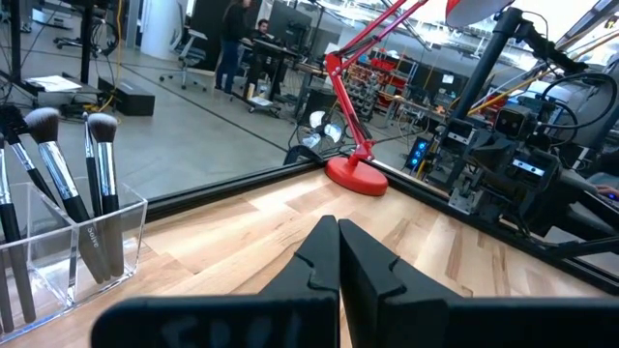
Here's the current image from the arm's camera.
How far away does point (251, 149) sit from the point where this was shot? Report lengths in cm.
229.4 centimetres
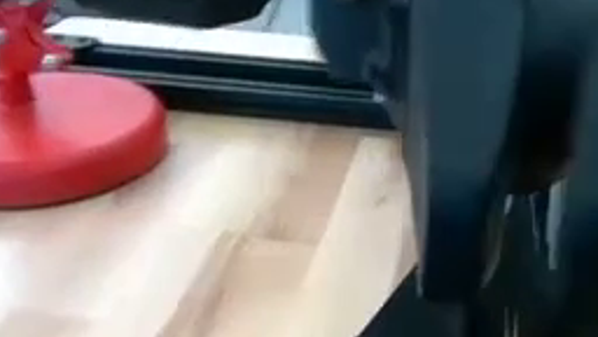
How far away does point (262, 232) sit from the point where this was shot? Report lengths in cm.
44.0 centimetres
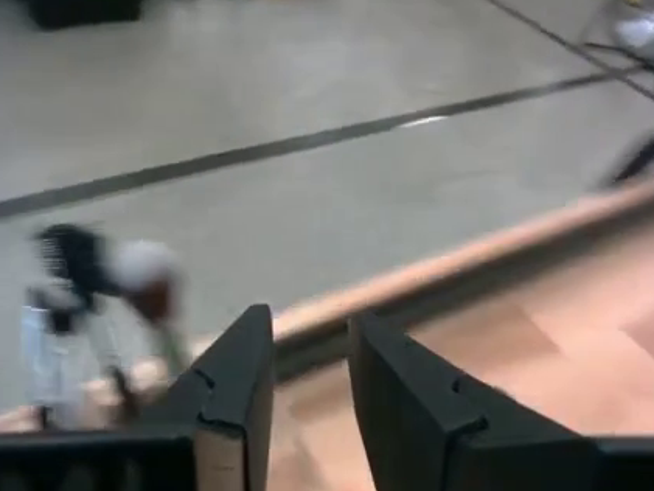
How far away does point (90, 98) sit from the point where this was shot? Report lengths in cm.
171.3 centimetres
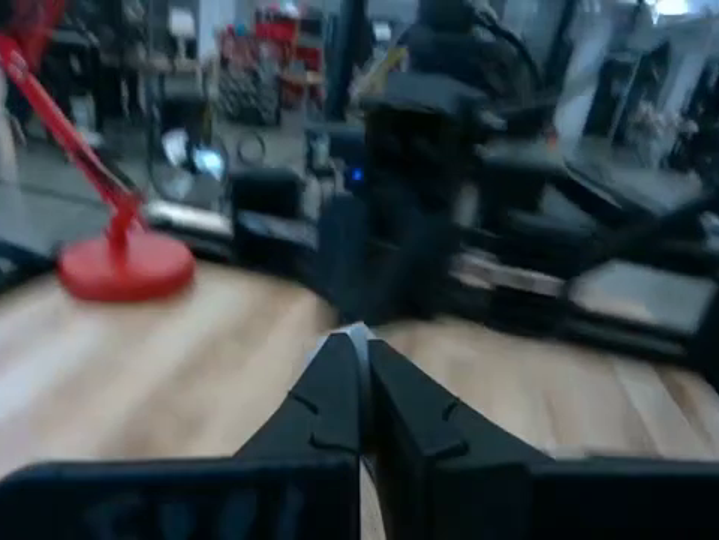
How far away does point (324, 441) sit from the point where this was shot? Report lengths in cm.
6.2 centimetres
